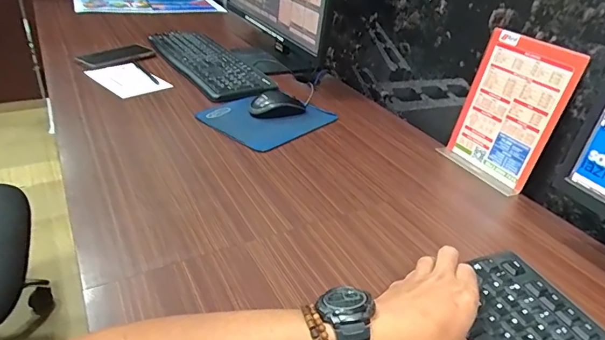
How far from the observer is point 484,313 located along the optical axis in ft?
1.34

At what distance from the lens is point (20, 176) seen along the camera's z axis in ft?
6.57

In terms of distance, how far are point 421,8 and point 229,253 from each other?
587 millimetres

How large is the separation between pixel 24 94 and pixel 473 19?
6.656 ft

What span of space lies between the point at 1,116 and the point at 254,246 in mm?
2574

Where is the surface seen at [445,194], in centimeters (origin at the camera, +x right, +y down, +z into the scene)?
(21.1, 3.6, 61.9)

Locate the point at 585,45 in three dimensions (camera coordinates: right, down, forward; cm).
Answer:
(37.2, -16.3, 55.1)

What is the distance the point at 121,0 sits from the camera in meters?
1.43

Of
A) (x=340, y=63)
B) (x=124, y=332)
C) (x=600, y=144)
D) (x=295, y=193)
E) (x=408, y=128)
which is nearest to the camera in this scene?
(x=124, y=332)

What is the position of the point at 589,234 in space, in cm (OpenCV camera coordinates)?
(40.0, 9.0, 58.7)

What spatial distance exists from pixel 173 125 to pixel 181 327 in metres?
0.70

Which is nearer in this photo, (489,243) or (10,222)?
(489,243)

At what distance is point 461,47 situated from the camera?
0.72 meters

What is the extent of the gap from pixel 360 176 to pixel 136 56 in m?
0.69

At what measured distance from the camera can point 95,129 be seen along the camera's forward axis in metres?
0.95

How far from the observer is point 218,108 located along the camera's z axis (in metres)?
0.79

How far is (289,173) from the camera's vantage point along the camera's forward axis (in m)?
0.63

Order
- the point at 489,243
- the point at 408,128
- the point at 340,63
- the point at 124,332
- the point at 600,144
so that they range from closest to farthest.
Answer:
the point at 124,332, the point at 600,144, the point at 489,243, the point at 408,128, the point at 340,63

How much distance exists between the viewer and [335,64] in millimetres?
1058

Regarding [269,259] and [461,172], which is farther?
[461,172]

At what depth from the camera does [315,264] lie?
491 millimetres

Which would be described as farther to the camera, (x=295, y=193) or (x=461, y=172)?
(x=461, y=172)

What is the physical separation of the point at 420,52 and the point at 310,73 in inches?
10.59
